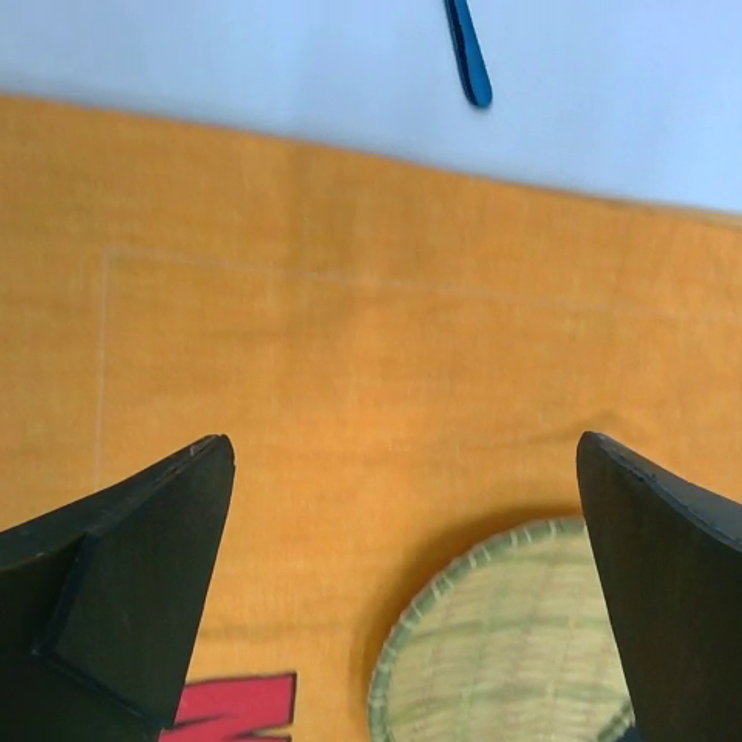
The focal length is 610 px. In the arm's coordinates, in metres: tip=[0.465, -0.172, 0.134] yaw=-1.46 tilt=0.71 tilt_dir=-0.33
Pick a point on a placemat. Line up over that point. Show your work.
Placemat: pixel (359, 308)
Spot straight below the gripper: (313, 359)
Error right in the picture ≈ 0.019 m
Error up in the picture ≈ 0.020 m
Picture right, in the arm's axes = (cos(yaw), sin(yaw)) = (cos(-1.46), sin(-1.46)) = (0.111, -0.994)
Picture up, in the arm's axes = (-sin(yaw), cos(yaw)) = (0.994, 0.111)
Move = error right × picture right + error up × picture up = 0.019 × (0.111, -0.994) + 0.020 × (0.994, 0.111) = (0.022, -0.017) m
Target = tip + move = (0.465, -0.172) + (0.022, -0.017) = (0.487, -0.189) m
Distance to move = √(0.022² + (-0.017)²) = 0.028 m
Lined up already (within 0.02 m)? 0.028 ≥ 0.02, so no
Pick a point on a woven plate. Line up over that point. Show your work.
Woven plate: pixel (507, 650)
Spot straight below the gripper: (313, 359)
Error right in the picture ≈ 0.099 m
Error up in the picture ≈ -0.170 m
Picture right, in the arm's axes = (cos(yaw), sin(yaw)) = (cos(-1.46), sin(-1.46)) = (0.111, -0.994)
Picture up, in the arm's axes = (-sin(yaw), cos(yaw)) = (0.994, 0.111)
Move = error right × picture right + error up × picture up = 0.099 × (0.111, -0.994) + (-0.170) × (0.994, 0.111) = (-0.158, -0.117) m
Target = tip + move = (0.465, -0.172) + (-0.158, -0.117) = (0.307, -0.289) m
Distance to move = √((-0.158)² + (-0.117)²) = 0.197 m
Lined up already (within 0.02 m)? 0.197 ≥ 0.02, so no
